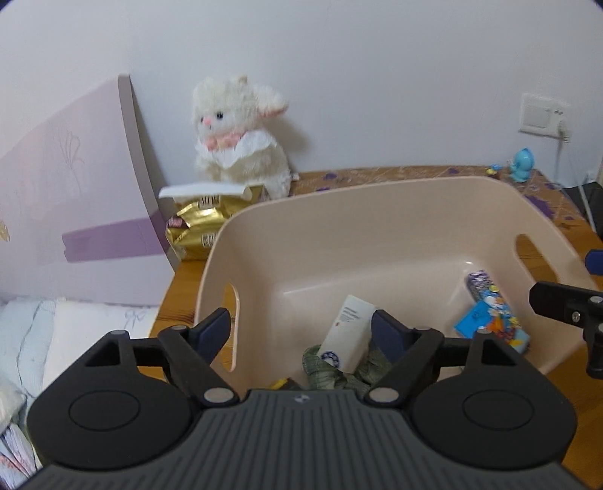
Query: Please tell me the depth of the spot at [132, 390] as seen from the camera.
Options: 11.2 cm | 5.5 cm
Result: 5.5 cm
Query: Please tell me the depth of the spot at [391, 274] as seen from the camera.
Options: 100.3 cm | 177.0 cm | 56.8 cm | 32.2 cm
Result: 32.2 cm
Query: Please tell me the depth of the spot at [179, 55] as seen from the camera.
Options: 10.9 cm | 25.5 cm | 39.1 cm | 16.7 cm
Result: 39.1 cm
Query: Please tell me the depth of the spot at [482, 88] as seen from the camera.
Options: 19.4 cm | 40.0 cm | 82.3 cm | 9.4 cm
Result: 40.0 cm
Query: Please tell me the depth of the spot at [333, 150] as seen from the camera.
Options: 30.0 cm | 52.4 cm
Result: 52.4 cm
Query: Please tell me the depth of the spot at [338, 118] as seen from the camera.
Options: 25.5 cm | 13.6 cm | 47.8 cm | 7.2 cm
Result: 47.8 cm
